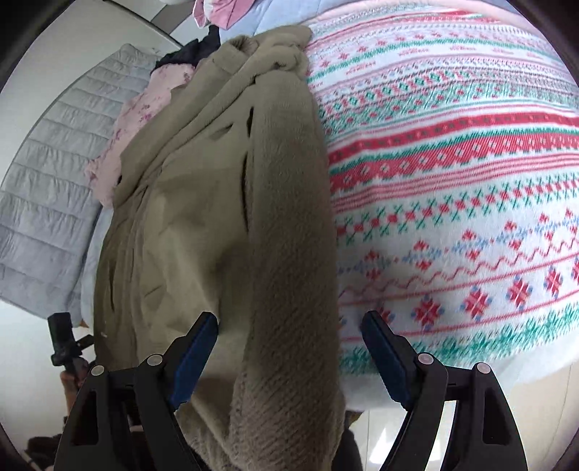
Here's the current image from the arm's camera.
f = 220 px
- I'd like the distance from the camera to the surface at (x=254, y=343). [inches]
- Close to 3.3 inches.
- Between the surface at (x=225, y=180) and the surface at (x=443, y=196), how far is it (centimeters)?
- Straight line: 15.5 centimeters.
